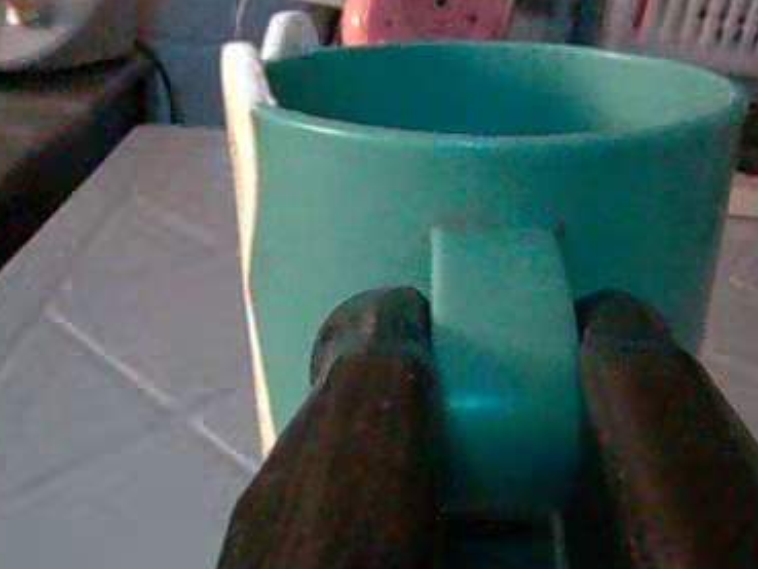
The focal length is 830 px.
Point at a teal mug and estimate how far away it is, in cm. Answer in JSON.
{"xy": [512, 181], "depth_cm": 9.6}
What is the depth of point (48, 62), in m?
0.702
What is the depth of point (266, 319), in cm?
12.8
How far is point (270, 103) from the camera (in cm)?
12.1
